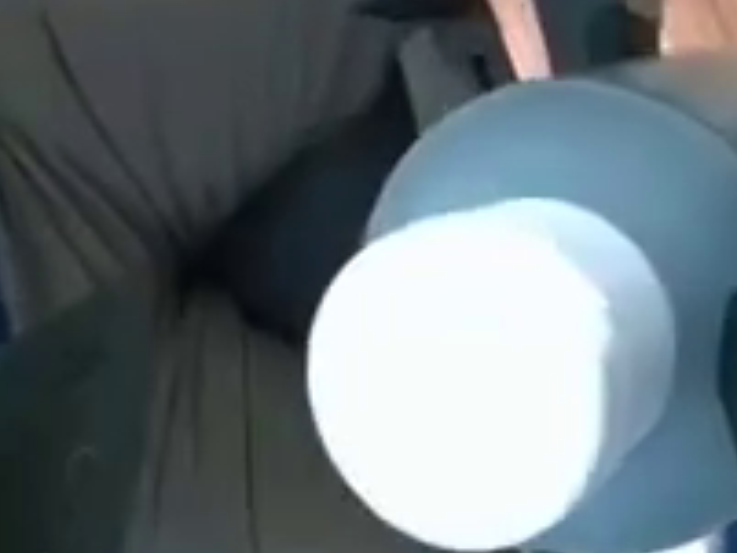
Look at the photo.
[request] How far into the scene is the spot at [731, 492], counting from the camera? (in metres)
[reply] It's about 0.126 m away.
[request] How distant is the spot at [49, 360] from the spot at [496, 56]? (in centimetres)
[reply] Somewhere around 34.3 cm.
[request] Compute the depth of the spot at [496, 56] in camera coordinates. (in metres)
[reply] It's roughly 0.413 m from the lens.
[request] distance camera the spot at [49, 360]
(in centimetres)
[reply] Roughly 8.7 cm.
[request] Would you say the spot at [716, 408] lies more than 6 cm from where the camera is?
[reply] yes
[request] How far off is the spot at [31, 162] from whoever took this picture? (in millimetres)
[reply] The spot at [31, 162] sits about 691 mm away.
